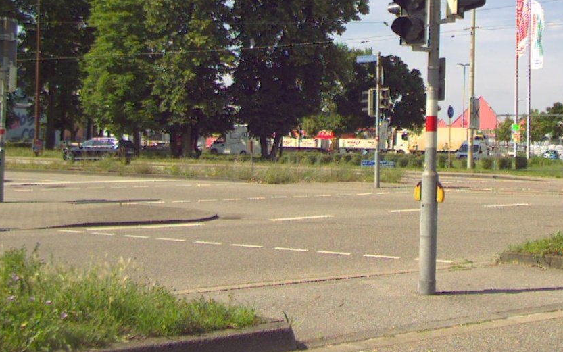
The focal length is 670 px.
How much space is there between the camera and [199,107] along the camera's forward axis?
48.9 metres

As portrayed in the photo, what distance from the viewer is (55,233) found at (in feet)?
33.7

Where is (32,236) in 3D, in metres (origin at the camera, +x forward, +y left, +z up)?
(10.24, 3.77, -0.86)

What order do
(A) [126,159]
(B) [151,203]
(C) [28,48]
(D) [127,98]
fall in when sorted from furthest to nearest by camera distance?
(C) [28,48] → (D) [127,98] → (A) [126,159] → (B) [151,203]

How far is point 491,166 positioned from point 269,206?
21202mm

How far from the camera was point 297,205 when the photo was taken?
15201 mm

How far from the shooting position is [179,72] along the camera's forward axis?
46.7m

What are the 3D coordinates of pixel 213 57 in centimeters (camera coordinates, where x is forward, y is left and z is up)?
(5197, 538, 899)

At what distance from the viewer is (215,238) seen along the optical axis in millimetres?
9738

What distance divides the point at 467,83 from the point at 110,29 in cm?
2670

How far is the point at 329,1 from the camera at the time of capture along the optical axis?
5312 centimetres

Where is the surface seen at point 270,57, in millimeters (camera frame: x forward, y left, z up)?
(51966, 863, 8974)

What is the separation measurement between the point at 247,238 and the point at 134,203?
5152 mm

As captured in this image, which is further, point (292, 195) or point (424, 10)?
point (292, 195)

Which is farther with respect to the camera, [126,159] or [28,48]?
[28,48]

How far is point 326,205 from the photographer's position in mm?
14805

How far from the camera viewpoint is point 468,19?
3520 centimetres

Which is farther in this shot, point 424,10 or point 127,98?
point 127,98

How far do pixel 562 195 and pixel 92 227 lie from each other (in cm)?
1242

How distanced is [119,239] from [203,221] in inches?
105

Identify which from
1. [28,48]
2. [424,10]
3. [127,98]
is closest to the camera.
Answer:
[424,10]

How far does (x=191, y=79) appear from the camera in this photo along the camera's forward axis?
156 feet

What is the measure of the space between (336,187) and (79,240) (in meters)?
10.9
